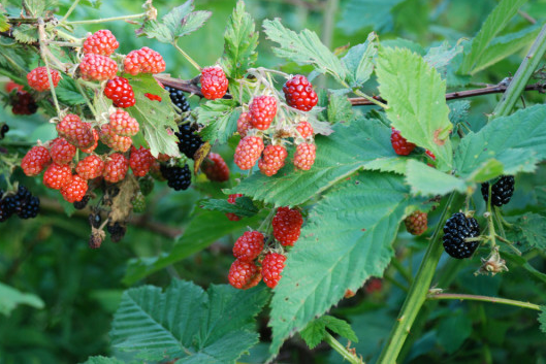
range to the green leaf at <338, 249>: 13.9 inches
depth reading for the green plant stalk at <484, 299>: 15.8 inches
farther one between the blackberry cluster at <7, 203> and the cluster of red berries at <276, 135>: the blackberry cluster
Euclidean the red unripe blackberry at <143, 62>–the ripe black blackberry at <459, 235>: 5.9 inches
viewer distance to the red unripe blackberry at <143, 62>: 14.9 inches
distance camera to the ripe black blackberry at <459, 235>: 15.0 inches
